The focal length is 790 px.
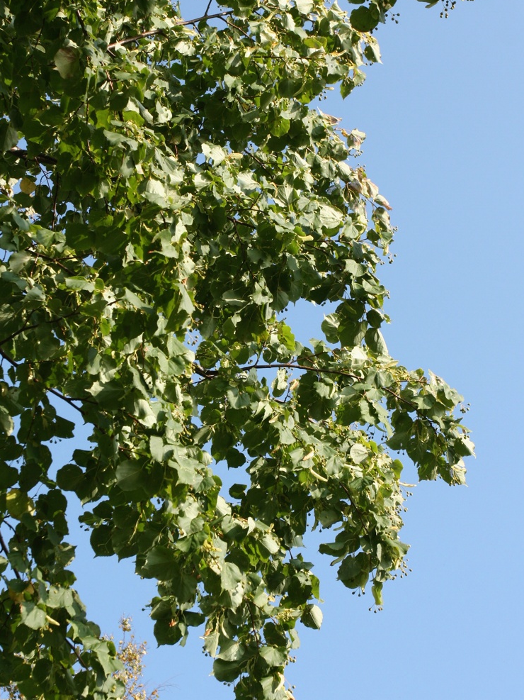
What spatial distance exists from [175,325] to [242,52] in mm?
2564

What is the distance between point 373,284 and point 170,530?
202 centimetres

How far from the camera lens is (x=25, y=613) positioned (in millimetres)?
3399

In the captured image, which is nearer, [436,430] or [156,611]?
[156,611]

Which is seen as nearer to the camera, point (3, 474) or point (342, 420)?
point (3, 474)

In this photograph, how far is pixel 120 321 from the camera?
378cm

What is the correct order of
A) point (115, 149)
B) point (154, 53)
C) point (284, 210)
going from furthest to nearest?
point (154, 53) > point (284, 210) > point (115, 149)

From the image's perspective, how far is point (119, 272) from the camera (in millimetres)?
3872

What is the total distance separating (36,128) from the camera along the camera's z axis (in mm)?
4177

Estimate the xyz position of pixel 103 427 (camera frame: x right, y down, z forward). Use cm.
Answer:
(-80, 39, 401)

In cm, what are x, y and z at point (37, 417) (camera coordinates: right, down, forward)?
(-119, 36, 419)

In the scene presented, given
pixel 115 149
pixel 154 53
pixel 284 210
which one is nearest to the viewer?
pixel 115 149

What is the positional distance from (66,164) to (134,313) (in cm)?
105

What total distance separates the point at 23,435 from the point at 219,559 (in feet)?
4.01

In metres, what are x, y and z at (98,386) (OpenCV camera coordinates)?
(-0.79, 0.18, 3.80)

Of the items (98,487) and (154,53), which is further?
(154,53)

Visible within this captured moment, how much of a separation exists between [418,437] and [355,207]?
2.13 m

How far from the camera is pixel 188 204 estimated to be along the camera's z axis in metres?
4.04

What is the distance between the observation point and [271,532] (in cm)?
510

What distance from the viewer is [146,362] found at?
12.3 ft

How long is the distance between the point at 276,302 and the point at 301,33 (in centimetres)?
200

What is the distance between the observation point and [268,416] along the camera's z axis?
4868 millimetres

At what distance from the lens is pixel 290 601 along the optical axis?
503 cm
